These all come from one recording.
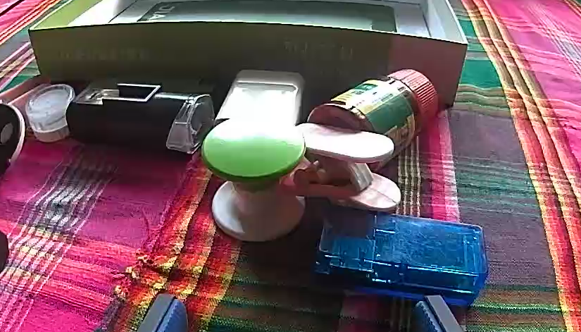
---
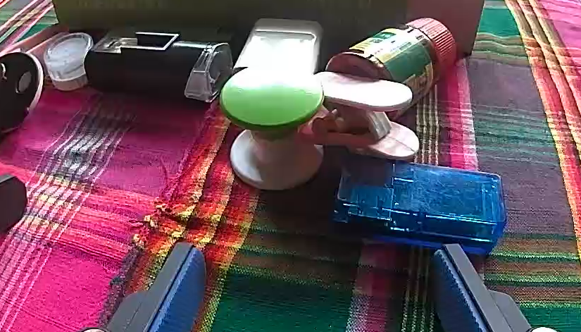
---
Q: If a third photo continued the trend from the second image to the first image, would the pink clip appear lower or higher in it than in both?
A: lower
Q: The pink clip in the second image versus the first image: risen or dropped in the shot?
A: risen
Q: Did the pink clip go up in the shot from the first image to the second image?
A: yes
